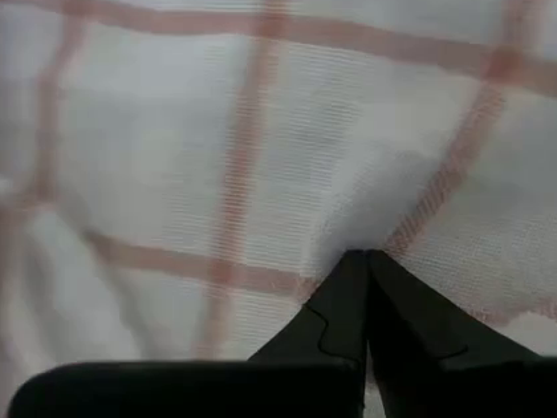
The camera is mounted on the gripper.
### Give me the depth of the point at (283, 252).
about 11.0 centimeters

### need distance the point at (272, 159) to the point at (308, 100)
about 1.8 centimeters

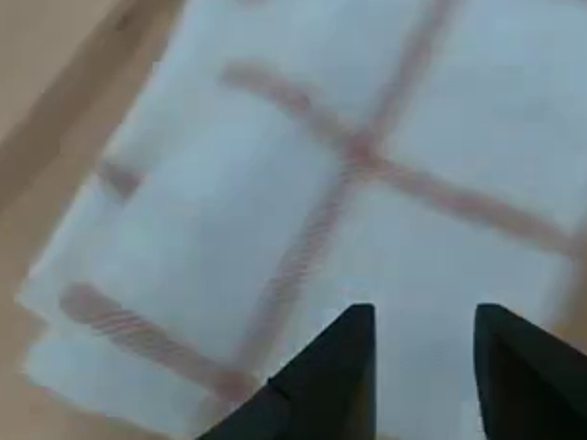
### Give me the depth of the point at (112, 53).
about 15.6 centimeters

### need distance the point at (520, 357) to the point at (470, 128)
about 8.2 centimeters

